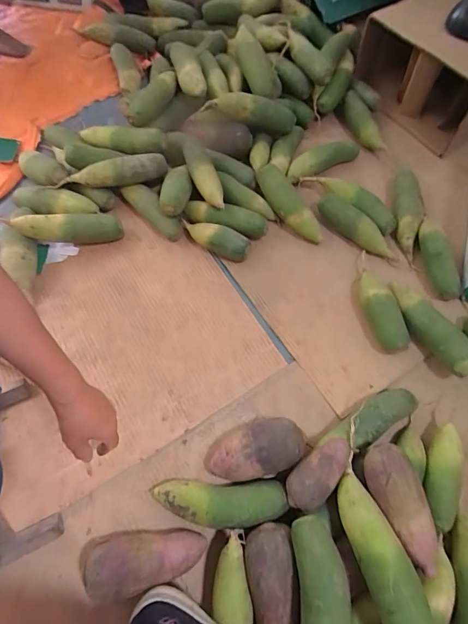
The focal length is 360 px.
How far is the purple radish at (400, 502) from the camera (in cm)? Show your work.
Edges: (365, 455), (436, 571)
Real size ~ 18.8 cm
Size in pixels = sqrt((436 - 365)**2 + (571 - 455)**2) = 136 px
Depth = focal length * real size / size in pixels = 360 * 18.8 / 136 = 49.8 cm
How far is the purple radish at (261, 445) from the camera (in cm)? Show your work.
Edges: (210, 473), (301, 429)
Real size ~ 15.9 cm
Size in pixels = sqrt((301 - 210)**2 + (473 - 429)**2) = 101 px
Depth = focal length * real size / size in pixels = 360 * 15.9 / 101 = 56.7 cm
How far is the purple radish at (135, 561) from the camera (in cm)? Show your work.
Edges: (82, 579), (205, 538)
Real size ~ 18.0 cm
Size in pixels = sqrt((205 - 82)**2 + (579 - 538)**2) = 130 px
Depth = focal length * real size / size in pixels = 360 * 18.0 / 130 = 49.8 cm
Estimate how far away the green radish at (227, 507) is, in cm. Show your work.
Edges: (153, 499), (287, 500)
Real size ~ 19.8 cm
Size in pixels = sqrt((287 - 153)**2 + (500 - 499)**2) = 134 px
Depth = focal length * real size / size in pixels = 360 * 19.8 / 134 = 53.2 cm
